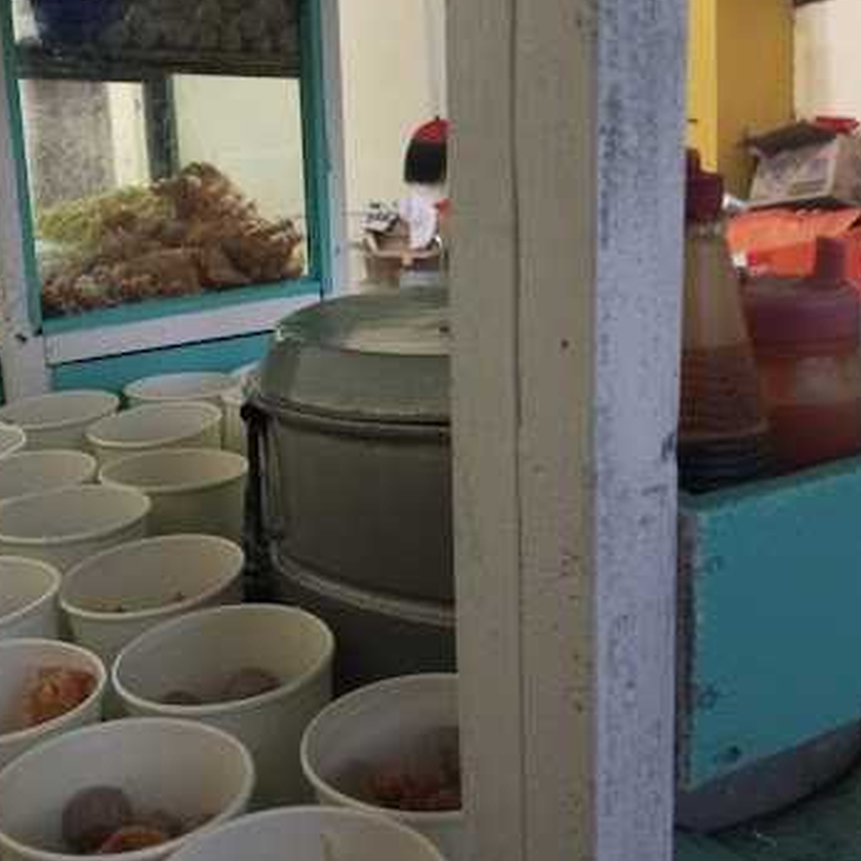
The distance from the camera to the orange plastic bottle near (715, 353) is 1.1 m.
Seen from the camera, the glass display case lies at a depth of 2.3 m.
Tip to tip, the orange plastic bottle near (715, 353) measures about 0.2 m.
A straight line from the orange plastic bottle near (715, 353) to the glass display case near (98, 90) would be 1.3 m long.
